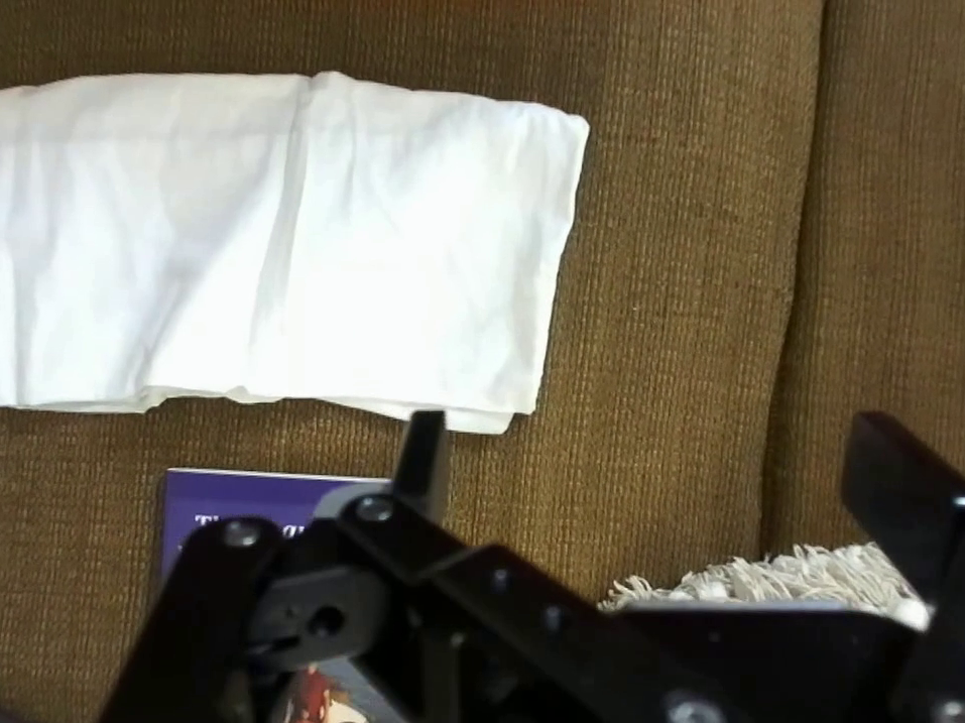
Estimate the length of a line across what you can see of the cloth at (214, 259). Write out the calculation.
Actual size ≈ 17.6 cm
Edge pixels: (209, 395), (221, 76)
Size in pixels = √((221 - 209)² + (395 - 76)²) = 319 px
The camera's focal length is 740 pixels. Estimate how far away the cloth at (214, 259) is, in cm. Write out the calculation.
Depth = focal length · actual size / size in pixels = 740 · 17.6 / 319 = 40.8 cm
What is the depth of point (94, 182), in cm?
40.9
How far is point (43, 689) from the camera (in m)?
0.427
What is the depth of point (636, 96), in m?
0.414
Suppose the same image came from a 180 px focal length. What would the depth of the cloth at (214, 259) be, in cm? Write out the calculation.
Depth = focal length · actual size / size in pixels = 180 · 17.6 / 319 = 9.9 cm
